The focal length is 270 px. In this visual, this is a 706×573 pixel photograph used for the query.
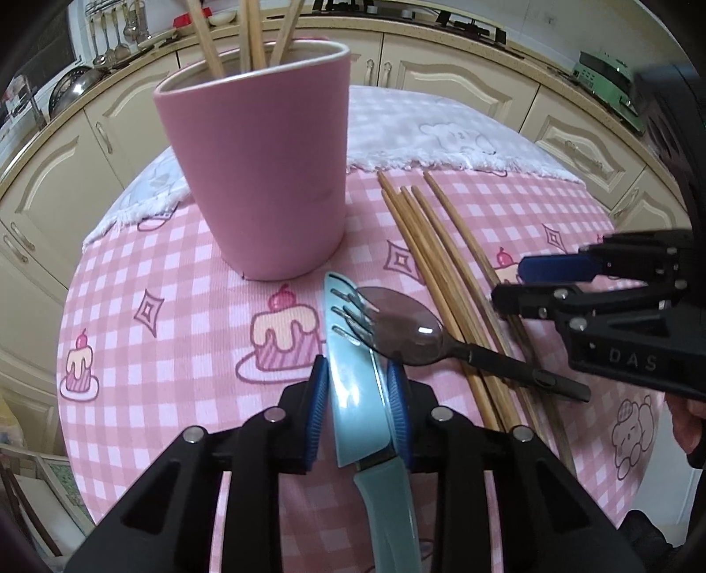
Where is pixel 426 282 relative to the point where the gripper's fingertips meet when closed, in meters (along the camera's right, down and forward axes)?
(0.041, -0.042, 0.021)

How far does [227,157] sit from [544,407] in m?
0.194

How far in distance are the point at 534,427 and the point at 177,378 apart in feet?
0.635

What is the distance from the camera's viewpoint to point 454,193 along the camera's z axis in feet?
0.630

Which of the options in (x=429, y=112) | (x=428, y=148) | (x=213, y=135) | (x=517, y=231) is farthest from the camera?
(x=429, y=112)

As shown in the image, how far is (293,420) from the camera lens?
7.9cm

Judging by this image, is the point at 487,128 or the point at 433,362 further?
the point at 487,128

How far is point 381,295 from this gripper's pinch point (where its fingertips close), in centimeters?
3.7

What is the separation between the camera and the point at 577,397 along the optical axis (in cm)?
11.2

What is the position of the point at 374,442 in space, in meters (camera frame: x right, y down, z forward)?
(0.008, 0.065, 0.106)

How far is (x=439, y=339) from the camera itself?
117mm

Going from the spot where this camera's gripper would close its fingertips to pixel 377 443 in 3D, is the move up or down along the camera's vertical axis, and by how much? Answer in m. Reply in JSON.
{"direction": "down", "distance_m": 0.030}

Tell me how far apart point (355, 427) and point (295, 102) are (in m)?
0.125

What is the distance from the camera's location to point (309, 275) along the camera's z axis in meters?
0.150

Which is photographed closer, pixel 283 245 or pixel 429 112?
pixel 283 245

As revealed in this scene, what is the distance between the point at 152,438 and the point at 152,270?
107mm

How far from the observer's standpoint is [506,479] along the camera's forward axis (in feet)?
0.181

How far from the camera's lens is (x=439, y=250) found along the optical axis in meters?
0.161

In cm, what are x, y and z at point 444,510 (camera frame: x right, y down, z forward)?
(2.0, 4.7, 4.3)

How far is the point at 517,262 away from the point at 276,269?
0.520 ft

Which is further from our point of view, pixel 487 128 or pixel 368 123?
pixel 487 128

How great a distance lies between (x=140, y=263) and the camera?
146 mm

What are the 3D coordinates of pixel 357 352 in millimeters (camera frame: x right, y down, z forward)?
(1, 26, 123)

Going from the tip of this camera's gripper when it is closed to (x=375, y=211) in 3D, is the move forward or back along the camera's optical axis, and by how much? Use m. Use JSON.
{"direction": "forward", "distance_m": 0.045}

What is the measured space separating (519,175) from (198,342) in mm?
305

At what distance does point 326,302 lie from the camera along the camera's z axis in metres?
0.134

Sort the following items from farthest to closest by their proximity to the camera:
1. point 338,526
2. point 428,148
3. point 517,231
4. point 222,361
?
point 428,148 → point 517,231 → point 222,361 → point 338,526
